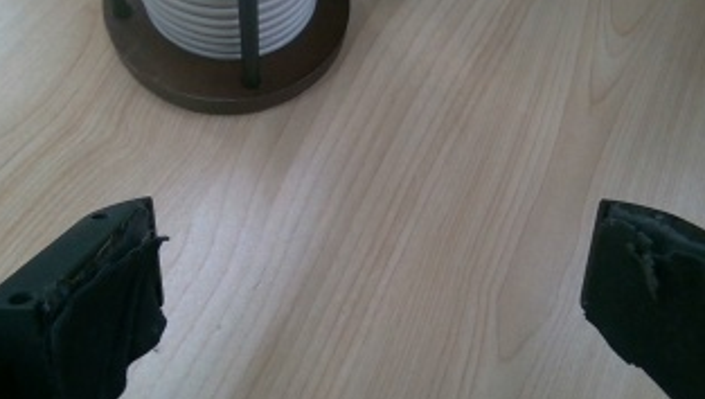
By my estimate, the white cups @ [224, 1] are 6.6 inches from the camera.
As the crow flies, the surface at [375, 102] to the white cups @ [224, 1] is 3.0 inches.
Depth-wise, of the surface at [505, 397] and the surface at [375, 102], the nearer is the surface at [505, 397].
Relative to the camera, the surface at [625, 107] sits at a depth of 9.2 inches.
